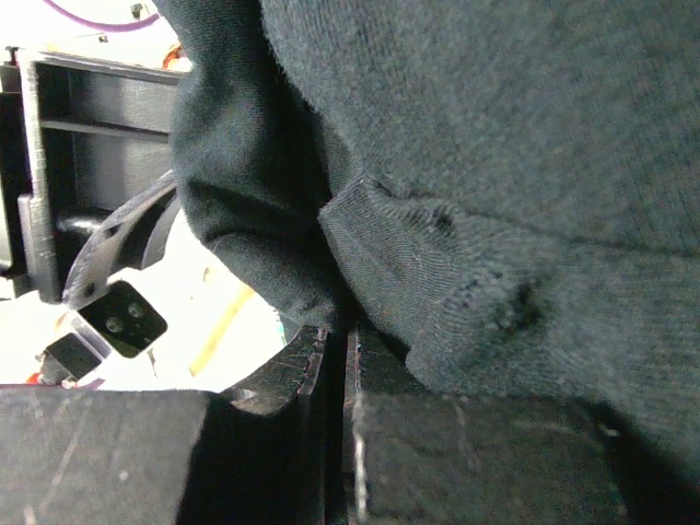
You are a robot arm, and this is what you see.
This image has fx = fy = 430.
The camera's distance to the black shirt at pixel (492,164) comes out to 5.5 centimetres.
The depth of pixel (435,283) exceeds that of pixel (205,498) by 4.6 centimetres.
Of pixel (203,218) and pixel (287,25), the lower depth value goes to pixel (287,25).
